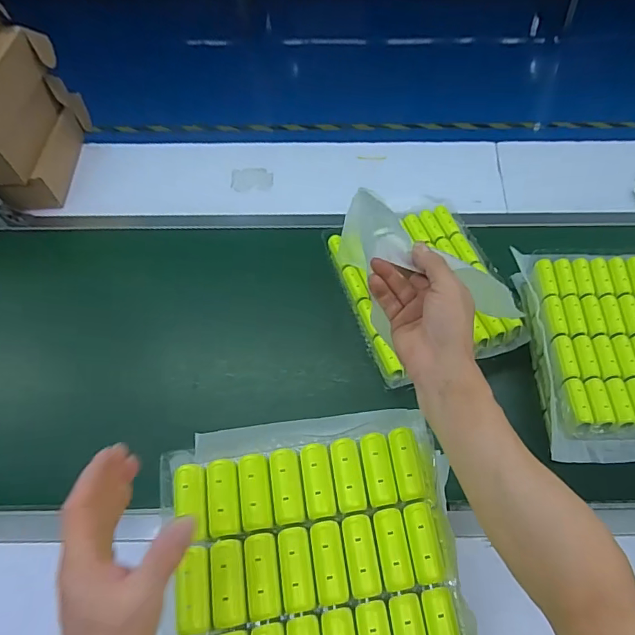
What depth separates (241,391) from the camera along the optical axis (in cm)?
84.9

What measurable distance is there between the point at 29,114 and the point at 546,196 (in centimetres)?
113.5

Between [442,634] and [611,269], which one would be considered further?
[611,269]

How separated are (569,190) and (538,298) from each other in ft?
1.449

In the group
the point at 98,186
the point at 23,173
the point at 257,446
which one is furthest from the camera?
the point at 98,186

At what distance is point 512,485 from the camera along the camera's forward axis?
33.5 centimetres

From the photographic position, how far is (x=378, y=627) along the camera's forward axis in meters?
0.380

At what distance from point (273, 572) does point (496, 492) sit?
0.744 ft

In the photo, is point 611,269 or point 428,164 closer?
point 611,269

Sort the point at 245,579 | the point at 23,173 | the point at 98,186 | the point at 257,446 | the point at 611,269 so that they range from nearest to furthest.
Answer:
1. the point at 245,579
2. the point at 257,446
3. the point at 611,269
4. the point at 23,173
5. the point at 98,186

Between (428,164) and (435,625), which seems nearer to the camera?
(435,625)

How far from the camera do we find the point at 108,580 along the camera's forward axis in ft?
0.996

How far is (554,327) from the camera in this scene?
2.367ft

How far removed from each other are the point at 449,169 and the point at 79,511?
1.059m

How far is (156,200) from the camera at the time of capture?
120.8 centimetres

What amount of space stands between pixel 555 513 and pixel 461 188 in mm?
908

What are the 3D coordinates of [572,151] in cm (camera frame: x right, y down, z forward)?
(64.2, -40.4, 114.8)

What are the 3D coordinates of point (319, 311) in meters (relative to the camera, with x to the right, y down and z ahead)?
(0.015, -0.004, 1.151)

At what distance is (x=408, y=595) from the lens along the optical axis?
393 millimetres

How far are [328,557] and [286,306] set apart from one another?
0.801m

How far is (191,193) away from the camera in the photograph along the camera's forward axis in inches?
47.28

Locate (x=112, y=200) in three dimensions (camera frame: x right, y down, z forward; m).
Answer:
(-0.457, -0.254, 1.224)

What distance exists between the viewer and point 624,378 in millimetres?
644
